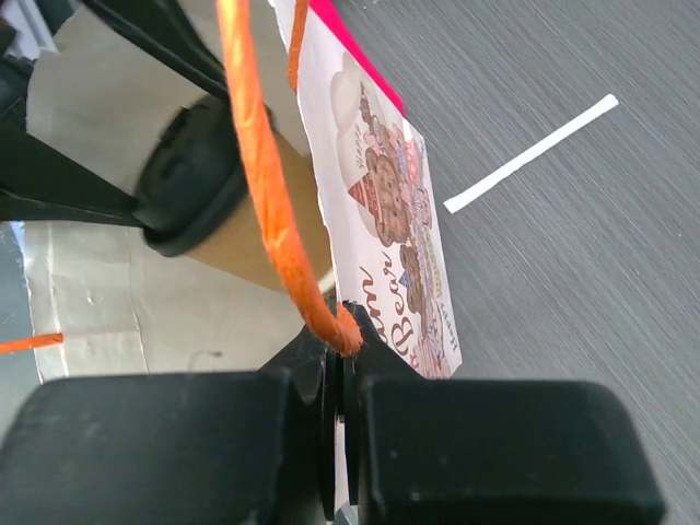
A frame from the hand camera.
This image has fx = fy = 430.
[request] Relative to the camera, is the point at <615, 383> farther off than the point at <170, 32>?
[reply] Yes
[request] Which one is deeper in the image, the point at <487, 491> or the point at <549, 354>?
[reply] The point at <549, 354>
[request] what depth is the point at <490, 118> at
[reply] About 485 mm
